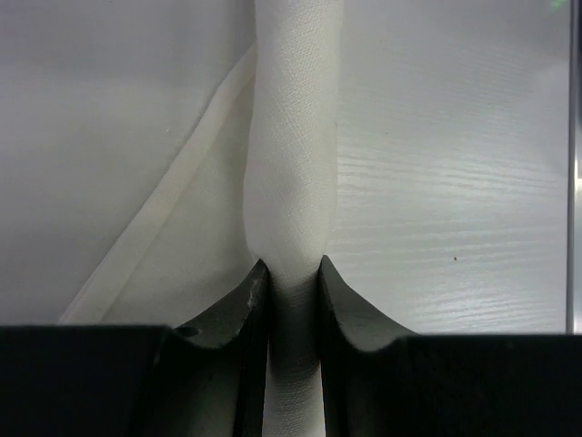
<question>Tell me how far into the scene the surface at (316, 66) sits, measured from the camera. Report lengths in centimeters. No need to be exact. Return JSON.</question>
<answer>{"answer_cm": 14}</answer>
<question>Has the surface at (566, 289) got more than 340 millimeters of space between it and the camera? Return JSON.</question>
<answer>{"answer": false}</answer>
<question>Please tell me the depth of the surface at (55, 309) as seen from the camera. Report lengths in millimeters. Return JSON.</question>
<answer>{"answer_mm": 128}</answer>
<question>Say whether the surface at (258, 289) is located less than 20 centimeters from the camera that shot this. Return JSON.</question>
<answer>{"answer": true}</answer>
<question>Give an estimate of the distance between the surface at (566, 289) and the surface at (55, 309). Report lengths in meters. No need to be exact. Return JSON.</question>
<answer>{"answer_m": 0.28}</answer>
